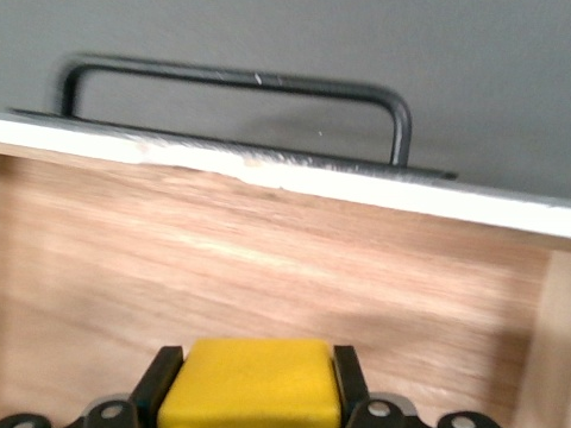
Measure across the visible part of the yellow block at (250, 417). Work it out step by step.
True size ~ 4.7 cm
Endpoints: (158, 417), (339, 417)
Size in the image = 339 - 158 = 181 px
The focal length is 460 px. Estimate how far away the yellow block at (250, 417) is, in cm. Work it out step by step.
Depth = focal length * true size / size in the image = 460 * 4.7 / 181 = 11.9 cm
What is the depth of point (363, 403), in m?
0.119
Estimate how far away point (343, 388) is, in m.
0.129
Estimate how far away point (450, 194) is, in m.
0.145
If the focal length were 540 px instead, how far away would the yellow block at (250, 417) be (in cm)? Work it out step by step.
Depth = focal length * true size / size in the image = 540 * 4.7 / 181 = 14.0 cm
